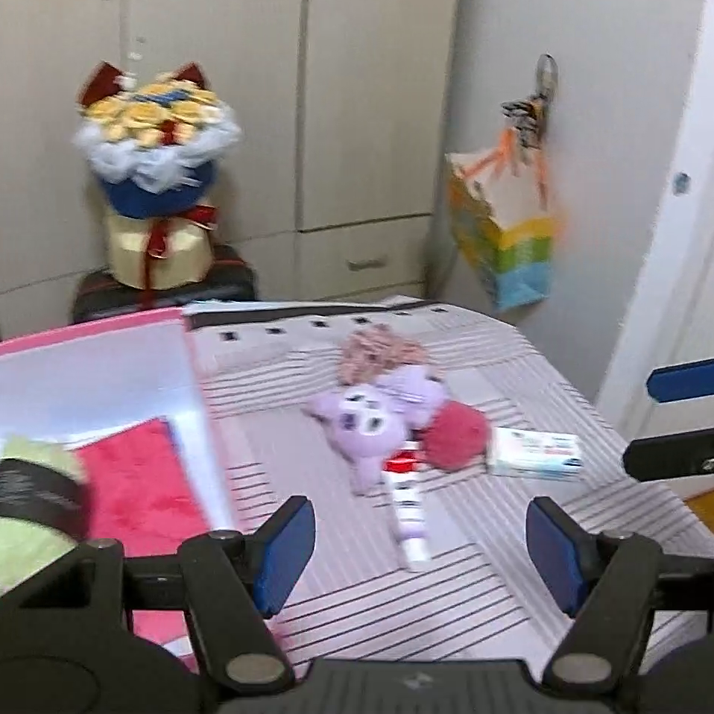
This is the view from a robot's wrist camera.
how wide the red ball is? 5.1 cm
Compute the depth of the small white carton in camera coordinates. 47.2 cm
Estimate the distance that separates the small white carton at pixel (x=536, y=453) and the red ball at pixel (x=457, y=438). 7.2 cm
